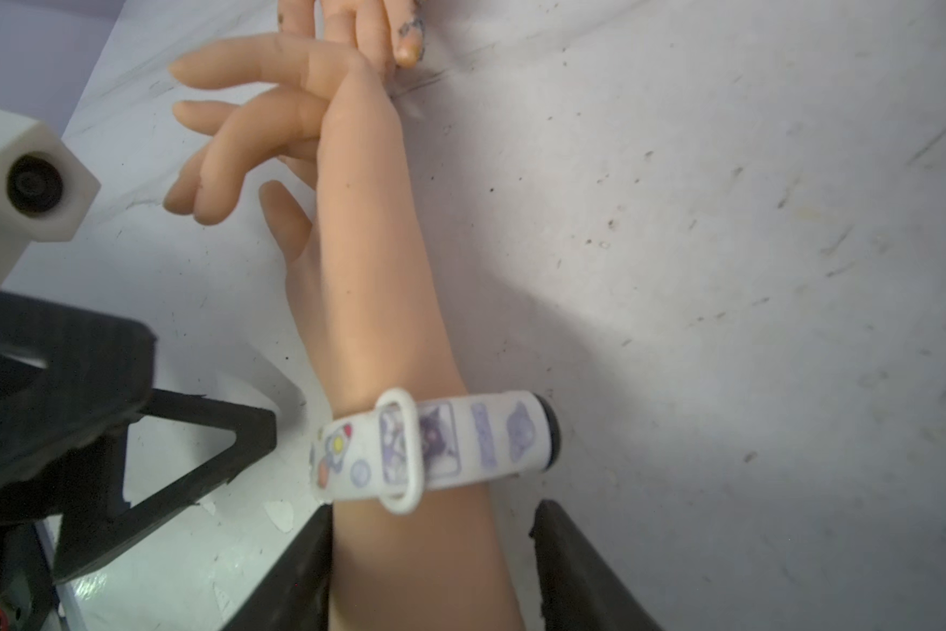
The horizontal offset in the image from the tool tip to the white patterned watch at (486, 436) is 0.010 meters to the right.
